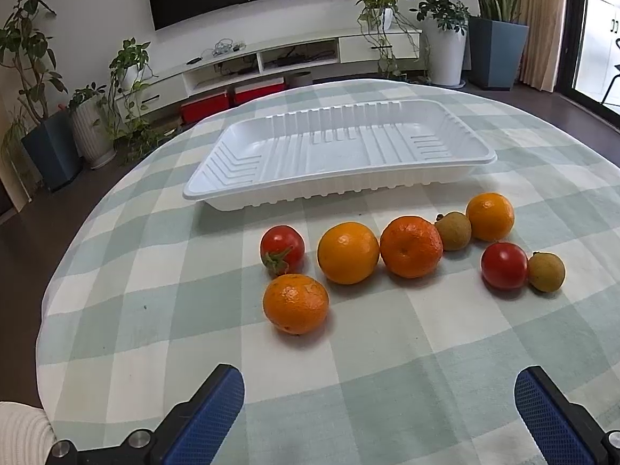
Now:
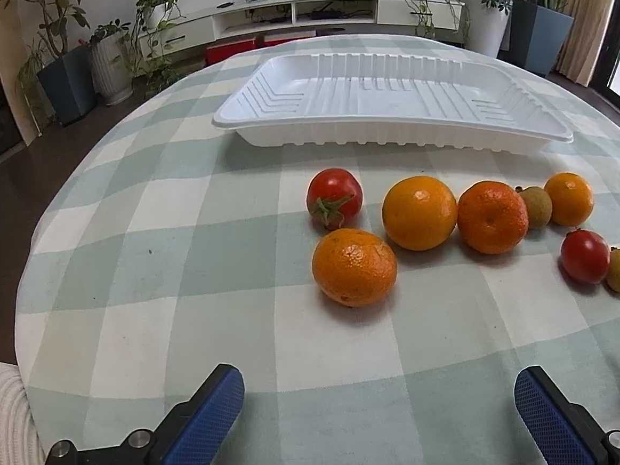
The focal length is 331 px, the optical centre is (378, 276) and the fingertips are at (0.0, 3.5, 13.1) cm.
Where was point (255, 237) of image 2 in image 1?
[224, 288]
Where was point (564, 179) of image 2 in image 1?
[483, 200]
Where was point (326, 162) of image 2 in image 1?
[279, 218]
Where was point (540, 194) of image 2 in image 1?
[457, 218]
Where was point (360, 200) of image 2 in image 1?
[301, 249]
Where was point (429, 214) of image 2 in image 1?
[350, 254]
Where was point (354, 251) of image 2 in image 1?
[288, 291]
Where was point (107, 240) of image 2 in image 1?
[109, 301]
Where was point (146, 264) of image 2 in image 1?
[142, 318]
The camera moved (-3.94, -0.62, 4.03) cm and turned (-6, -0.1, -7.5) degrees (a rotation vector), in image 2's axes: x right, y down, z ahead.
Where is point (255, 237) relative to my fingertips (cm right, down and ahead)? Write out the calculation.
Match in image 1: (224, 288)
Lens distortion: too large to triangulate
Depth by eye ≈ 18.6 cm
Right of the camera ≈ -7.3 cm
Down from the camera ≈ -2.3 cm
Offset = (right, down, depth) - fingertips = (-7.3, -2.3, 18.6) - (0.0, 3.5, 13.1) = (-7.3, -5.8, 5.5) cm
Is that point where the fingertips would close? no
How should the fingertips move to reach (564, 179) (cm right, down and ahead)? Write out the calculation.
Match in image 1: (483, 200)
Lens distortion: too large to triangulate
Depth by eye ≈ 19.2 cm
Right of the camera ≈ 12.7 cm
Down from the camera ≈ -6.5 cm
Offset = (right, down, depth) - fingertips = (12.7, -6.5, 19.2) - (0.0, 3.5, 13.1) = (12.7, -10.0, 6.1) cm
Is that point where the fingertips would close? no
